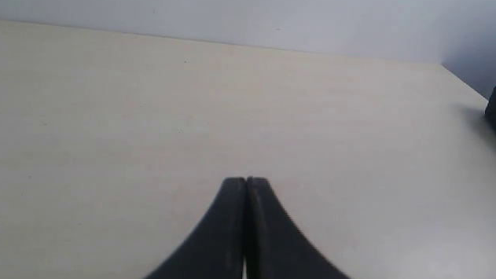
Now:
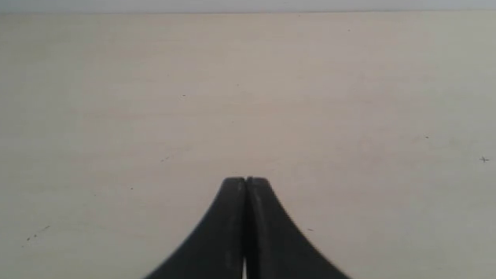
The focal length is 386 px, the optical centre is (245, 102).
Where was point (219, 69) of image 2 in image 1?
[23, 101]
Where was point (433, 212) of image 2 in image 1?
hidden
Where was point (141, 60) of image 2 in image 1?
out of view
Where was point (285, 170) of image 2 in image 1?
[84, 239]
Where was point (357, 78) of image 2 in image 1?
[182, 120]
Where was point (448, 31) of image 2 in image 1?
[272, 71]
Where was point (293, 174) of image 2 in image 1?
[92, 245]
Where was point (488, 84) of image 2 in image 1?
[296, 130]
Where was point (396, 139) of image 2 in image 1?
[209, 193]
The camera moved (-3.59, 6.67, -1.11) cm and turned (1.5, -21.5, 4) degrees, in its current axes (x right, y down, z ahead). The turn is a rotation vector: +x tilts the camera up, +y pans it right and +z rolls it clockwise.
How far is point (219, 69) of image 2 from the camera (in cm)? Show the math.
Same point in image 1: (23, 101)
Lens distortion: small
Without the rotation = (23, 101) rotated by (-1.5, 21.5, -4) degrees = (189, 120)
Shift in y = 120 − 69 = 51 px
Pixels from centre = 120 − 102 = 18 px
Depth = (focal length × move down − pixels from centre × move ahead) ÷ shift = (386 × 6.67 − 18 × (-1.11)) ÷ 51 = (2574.62 − (-19.98)) ÷ 51 = 2594.6 ÷ 51 = 50.9 cm
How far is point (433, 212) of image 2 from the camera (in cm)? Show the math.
Same point in image 1: hidden, so can't triangulate
Depth ≈ 33.5 cm
